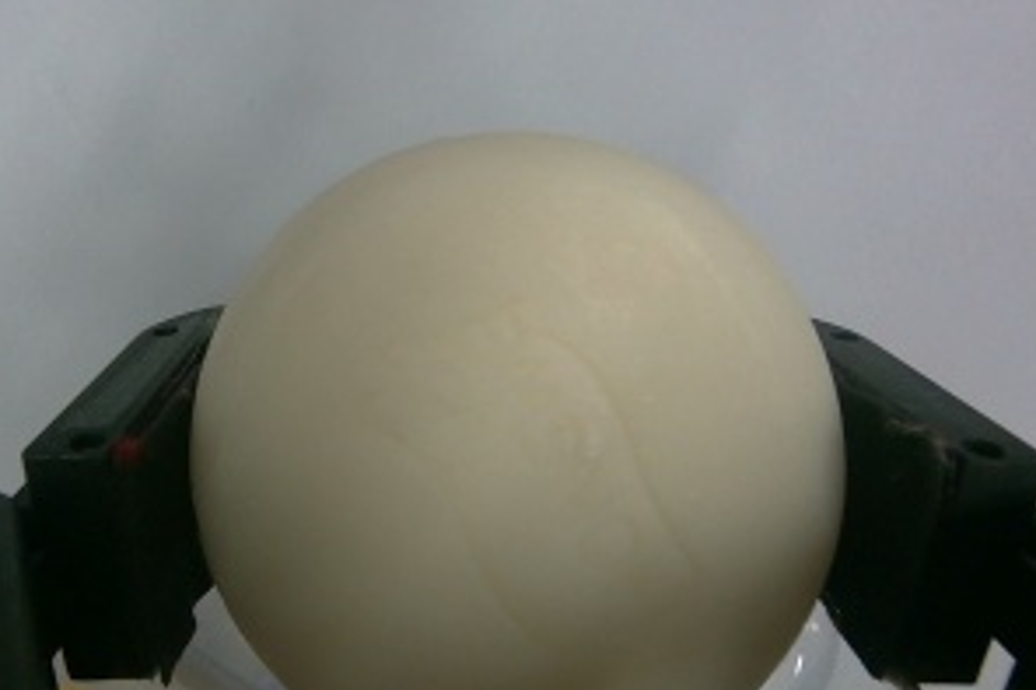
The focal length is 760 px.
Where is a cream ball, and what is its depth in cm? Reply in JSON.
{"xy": [519, 471], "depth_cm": 6.7}
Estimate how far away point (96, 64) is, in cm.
17.1
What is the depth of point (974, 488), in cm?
6.6
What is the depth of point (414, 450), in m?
0.068
